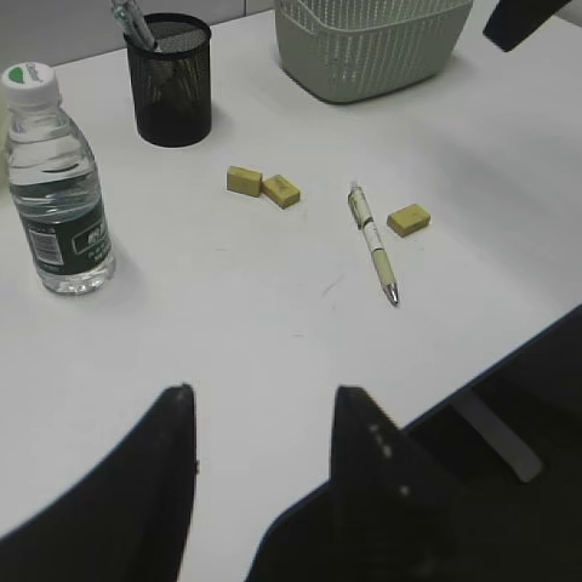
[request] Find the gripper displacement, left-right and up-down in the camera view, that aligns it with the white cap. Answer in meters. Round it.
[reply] 0.13 m to the left, then 0.05 m up
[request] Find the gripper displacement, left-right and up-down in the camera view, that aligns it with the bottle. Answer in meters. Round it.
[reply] 0.13 m to the left, then 0.00 m up
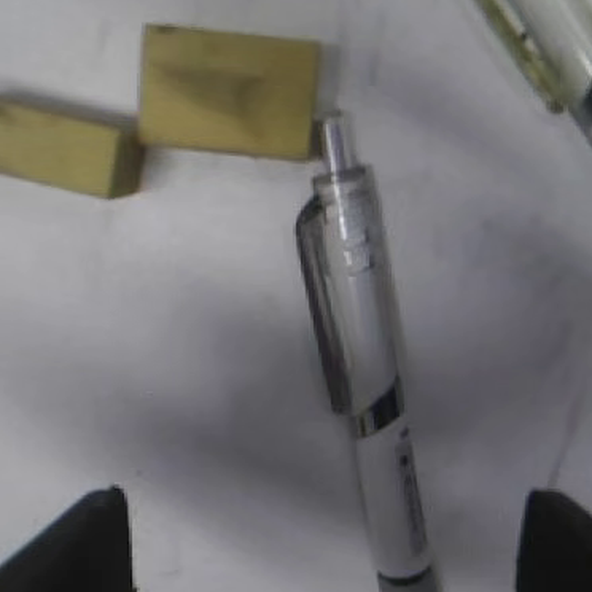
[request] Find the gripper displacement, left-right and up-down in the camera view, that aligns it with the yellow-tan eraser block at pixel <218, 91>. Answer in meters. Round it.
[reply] 0.02 m to the left, then 0.07 m up
